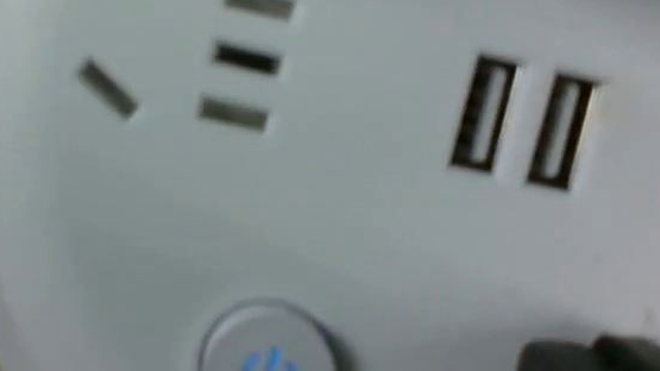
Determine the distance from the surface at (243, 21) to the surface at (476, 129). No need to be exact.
Approx. 1 in.

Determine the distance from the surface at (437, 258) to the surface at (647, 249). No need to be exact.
Approx. 1 in.

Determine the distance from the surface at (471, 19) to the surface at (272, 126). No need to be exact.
Approx. 1 in.

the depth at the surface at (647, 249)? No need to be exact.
Approx. 5 in.

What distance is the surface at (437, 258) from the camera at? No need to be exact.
Approx. 5 in.

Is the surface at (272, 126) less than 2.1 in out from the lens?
No.

